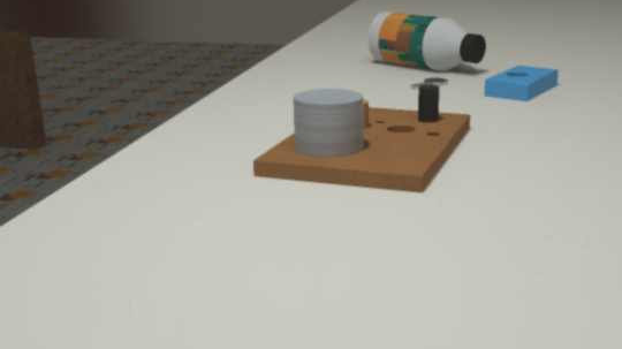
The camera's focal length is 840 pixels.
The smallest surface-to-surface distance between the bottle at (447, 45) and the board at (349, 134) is 7.9 inches.
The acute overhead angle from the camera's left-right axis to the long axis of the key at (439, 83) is 40 degrees.
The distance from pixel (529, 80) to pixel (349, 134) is 11.2 inches.
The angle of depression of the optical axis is 18 degrees.
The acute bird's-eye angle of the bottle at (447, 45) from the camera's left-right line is 45 degrees.
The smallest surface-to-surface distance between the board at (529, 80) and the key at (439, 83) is 2.1 inches.
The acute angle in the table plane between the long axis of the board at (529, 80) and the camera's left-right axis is 55 degrees.
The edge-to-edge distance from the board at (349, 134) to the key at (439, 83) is 5.2 inches.
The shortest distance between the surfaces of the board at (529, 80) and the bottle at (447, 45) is 1.8 inches.
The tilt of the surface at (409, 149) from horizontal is 0 degrees.
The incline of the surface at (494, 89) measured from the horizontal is 90 degrees.
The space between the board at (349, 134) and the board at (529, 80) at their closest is 4.5 inches.
